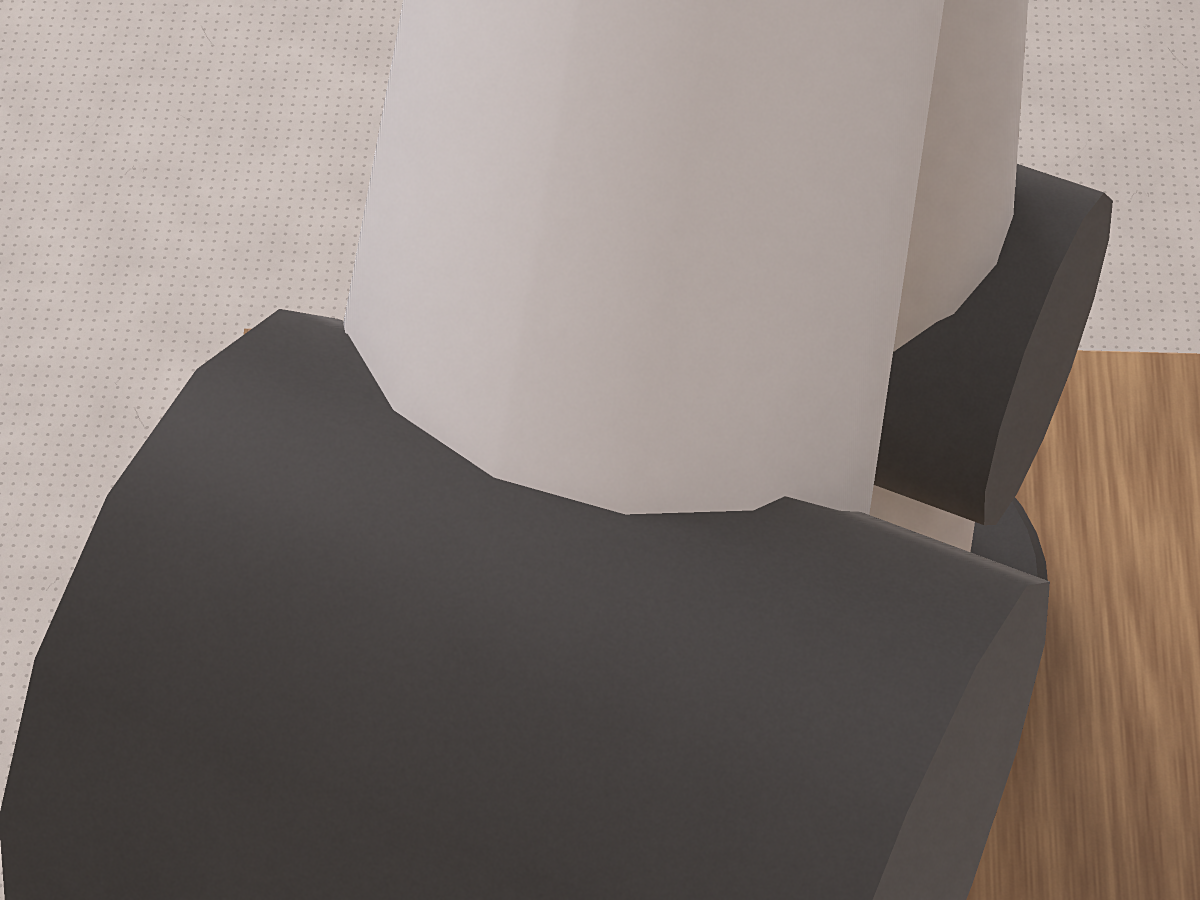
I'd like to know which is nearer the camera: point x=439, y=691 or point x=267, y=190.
Point x=439, y=691

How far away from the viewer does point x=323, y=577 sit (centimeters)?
38.5cm

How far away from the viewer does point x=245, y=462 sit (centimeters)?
39.6cm

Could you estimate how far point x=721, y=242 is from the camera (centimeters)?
40.3cm

